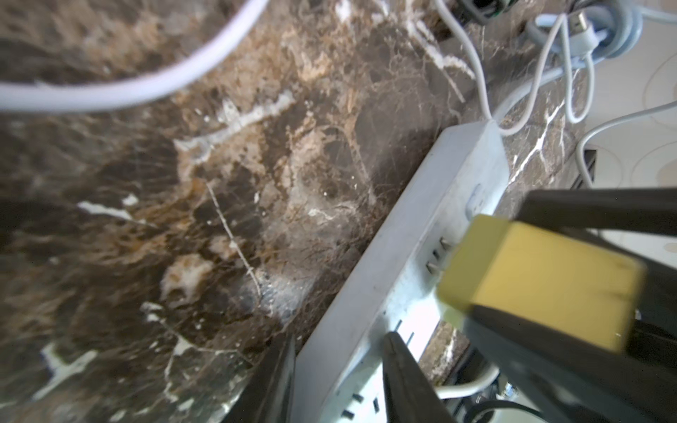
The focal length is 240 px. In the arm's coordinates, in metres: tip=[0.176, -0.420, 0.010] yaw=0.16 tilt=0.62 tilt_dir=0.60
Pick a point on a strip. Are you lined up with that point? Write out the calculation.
Strip: pixel (432, 205)
Going straight down, the gripper lands at: (335, 345)
Error right in the image: about 0.049 m
Error up in the image: about 0.049 m
Image right, in the arm's axes = (cos(yaw), sin(yaw)) = (cos(0.16), sin(0.16)) = (0.987, 0.159)
Image up, in the arm's axes = (-sin(yaw), cos(yaw)) = (-0.159, 0.987)
Move = error right * image right + error up * image up = 0.049 * (0.987, 0.159) + 0.049 * (-0.159, 0.987) = (0.041, 0.056) m
Target = tip + move = (0.176, -0.420) + (0.041, 0.056) = (0.217, -0.364) m
Distance to move = sqrt(0.041^2 + 0.056^2) = 0.069 m
Lined up (within 0.02 m)? 0.069 >= 0.02, so no
